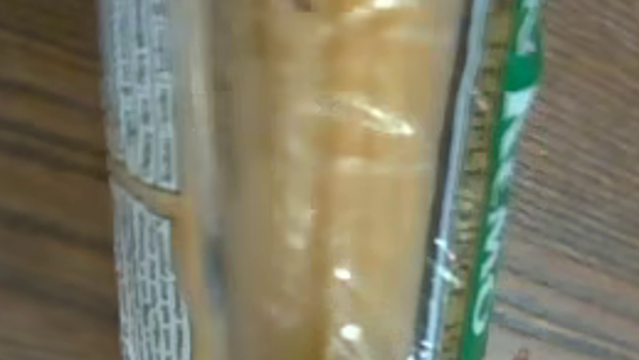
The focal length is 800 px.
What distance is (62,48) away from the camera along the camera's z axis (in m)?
0.114

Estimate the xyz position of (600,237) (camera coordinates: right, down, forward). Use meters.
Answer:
(0.056, 0.012, 0.160)

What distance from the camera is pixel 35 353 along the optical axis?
12.6cm

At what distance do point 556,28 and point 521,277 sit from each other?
48 mm

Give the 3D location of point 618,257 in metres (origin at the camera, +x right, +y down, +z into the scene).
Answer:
(0.061, 0.016, 0.163)

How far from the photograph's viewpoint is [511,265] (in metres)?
0.155

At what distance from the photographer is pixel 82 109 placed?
0.385ft

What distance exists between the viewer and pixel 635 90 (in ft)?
0.498

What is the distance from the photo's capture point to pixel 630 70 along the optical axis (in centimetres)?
15.0

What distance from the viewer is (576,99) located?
148 millimetres

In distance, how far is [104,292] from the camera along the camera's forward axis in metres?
0.127

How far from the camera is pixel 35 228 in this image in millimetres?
120

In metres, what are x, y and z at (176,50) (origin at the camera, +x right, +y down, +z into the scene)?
(-0.019, -0.017, 0.107)
